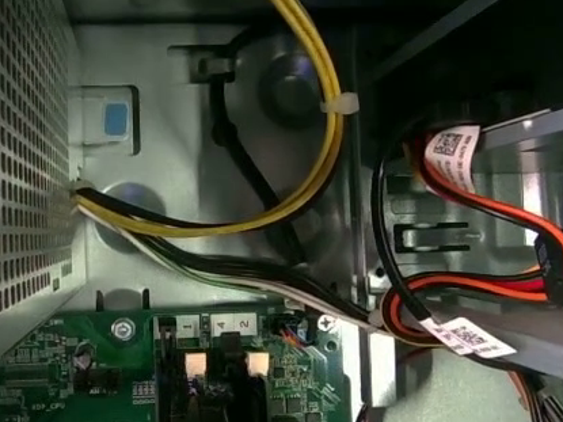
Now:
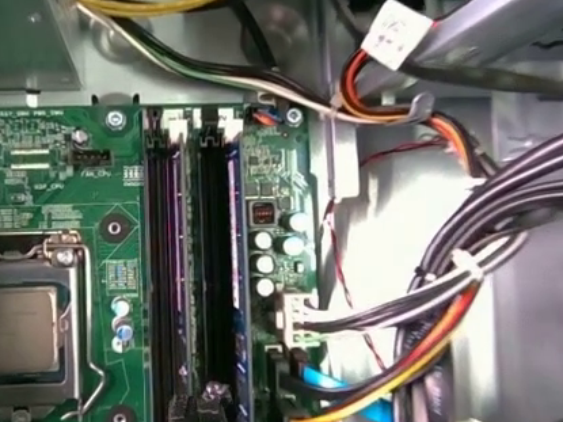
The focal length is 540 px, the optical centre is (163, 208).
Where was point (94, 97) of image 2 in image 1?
[98, 293]
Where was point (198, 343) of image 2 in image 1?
out of view
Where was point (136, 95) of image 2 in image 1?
[145, 291]
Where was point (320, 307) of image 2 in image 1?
out of view
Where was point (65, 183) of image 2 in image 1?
[67, 402]
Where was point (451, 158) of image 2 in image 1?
hidden
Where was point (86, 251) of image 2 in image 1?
out of view
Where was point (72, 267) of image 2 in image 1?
out of view
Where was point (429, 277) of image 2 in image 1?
out of view
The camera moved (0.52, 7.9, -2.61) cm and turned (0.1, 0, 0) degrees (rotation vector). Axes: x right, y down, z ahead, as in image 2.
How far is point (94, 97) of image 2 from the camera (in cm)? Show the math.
Same point in image 1: (98, 293)
Lens distortion: small
Corrected for the turn = (98, 293) rotated by (-0.1, 0, 0) degrees = (98, 294)
Parallax in y = 294 - 97 = 197 px
Pixels from centre = 294 - 208 = 86 px
Depth = (focal length * move down - pixels from centre * move ahead) / parallax = (540 * 7.9 - 86 * (-2.61)) / 197 = (4266 - (-224.46)) / 197 = 4490.46 / 197 = 22.8 cm
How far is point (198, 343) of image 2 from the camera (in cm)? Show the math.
Same point in image 1: out of view, so can't triangulate
Estimated depth ≈ 21.0 cm
